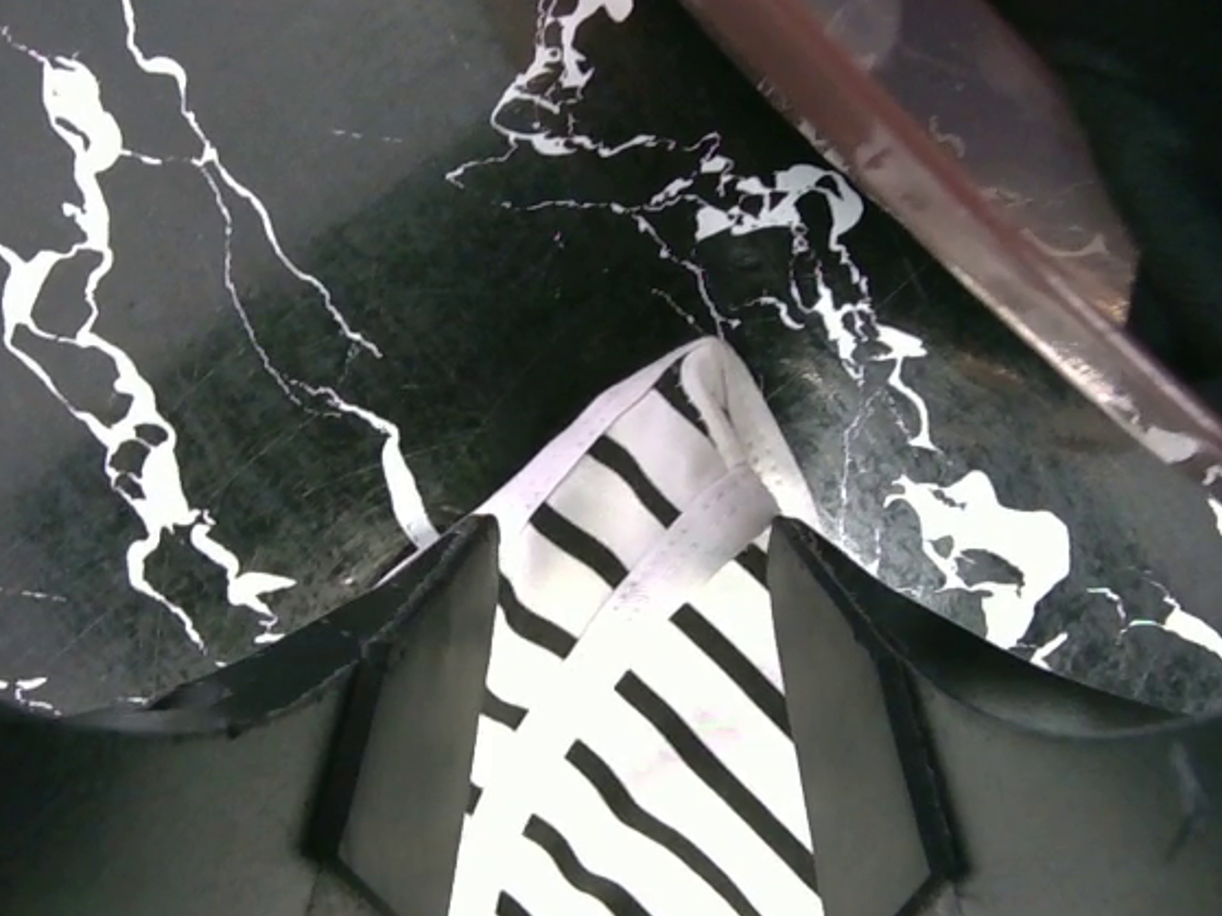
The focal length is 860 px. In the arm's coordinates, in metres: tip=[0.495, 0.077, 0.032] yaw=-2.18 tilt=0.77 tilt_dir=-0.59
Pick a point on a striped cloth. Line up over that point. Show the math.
Striped cloth: at (639, 814)
Going straight down, the gripper lands at: (633, 522)
Gap right in the picture ≈ 0.001 m
Gap up in the picture ≈ -0.064 m
Picture right, in the arm's axes = (cos(yaw), sin(yaw)) = (cos(-2.18), sin(-2.18)) = (-0.572, -0.820)
Picture up, in the arm's axes = (-sin(yaw), cos(yaw)) = (0.820, -0.572)
Move = gap right · picture right + gap up · picture up = 0.001 · (-0.572, -0.820) + (-0.064) · (0.820, -0.572) = (-0.053, 0.036) m
Target = tip + move = (0.495, 0.077) + (-0.053, 0.036) = (0.442, 0.113) m
Distance to move = √((-0.053)² + 0.036²) = 0.064 m
Lined up already (within 0.02 m)? 0.064 ≥ 0.02, so no
